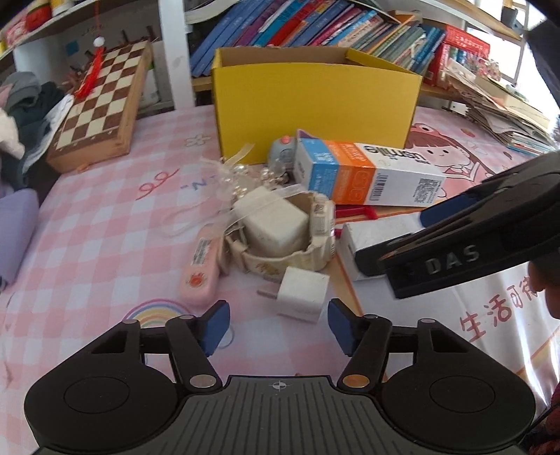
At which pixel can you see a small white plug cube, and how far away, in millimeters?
(301, 293), 156 millimeters

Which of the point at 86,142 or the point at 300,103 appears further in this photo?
the point at 86,142

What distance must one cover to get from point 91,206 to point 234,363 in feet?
0.822

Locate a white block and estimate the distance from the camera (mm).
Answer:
[274,226], 171 mm

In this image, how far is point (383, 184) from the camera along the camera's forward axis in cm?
21.6

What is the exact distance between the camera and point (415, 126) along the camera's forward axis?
1.338ft

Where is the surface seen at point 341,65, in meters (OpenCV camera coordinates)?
(0.061, -0.177, 0.214)

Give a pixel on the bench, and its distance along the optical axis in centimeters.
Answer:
(98, 238), 21.8 centimeters

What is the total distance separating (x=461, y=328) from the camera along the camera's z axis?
0.523 ft

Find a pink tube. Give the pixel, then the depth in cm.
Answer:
[199,271], 17.2 cm

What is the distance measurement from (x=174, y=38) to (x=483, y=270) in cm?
51.7

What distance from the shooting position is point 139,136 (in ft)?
1.194

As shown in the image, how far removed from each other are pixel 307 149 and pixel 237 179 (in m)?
0.071

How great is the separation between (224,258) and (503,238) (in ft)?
0.559

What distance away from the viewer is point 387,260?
103 millimetres

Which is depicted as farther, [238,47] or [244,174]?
[238,47]

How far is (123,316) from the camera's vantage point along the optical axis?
0.545 ft

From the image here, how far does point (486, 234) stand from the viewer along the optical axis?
0.217ft

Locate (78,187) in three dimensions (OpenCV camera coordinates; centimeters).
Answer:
(-28.1, -7.5, 27.7)

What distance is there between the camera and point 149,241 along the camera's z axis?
21.6 centimetres

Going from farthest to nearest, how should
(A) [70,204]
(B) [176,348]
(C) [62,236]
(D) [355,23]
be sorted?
(D) [355,23]
(A) [70,204]
(C) [62,236]
(B) [176,348]
